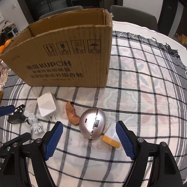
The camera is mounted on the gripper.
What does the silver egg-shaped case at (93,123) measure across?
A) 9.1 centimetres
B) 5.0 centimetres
B)
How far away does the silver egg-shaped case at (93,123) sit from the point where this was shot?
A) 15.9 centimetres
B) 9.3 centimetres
A)
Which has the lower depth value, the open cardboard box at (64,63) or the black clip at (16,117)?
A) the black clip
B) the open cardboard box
B)
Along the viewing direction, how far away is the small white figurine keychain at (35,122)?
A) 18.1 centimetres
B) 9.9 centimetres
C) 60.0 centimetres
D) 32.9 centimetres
A)
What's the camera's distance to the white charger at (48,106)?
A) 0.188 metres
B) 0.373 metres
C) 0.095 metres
A)
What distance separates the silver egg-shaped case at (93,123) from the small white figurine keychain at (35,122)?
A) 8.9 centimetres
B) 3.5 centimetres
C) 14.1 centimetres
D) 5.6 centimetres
C)
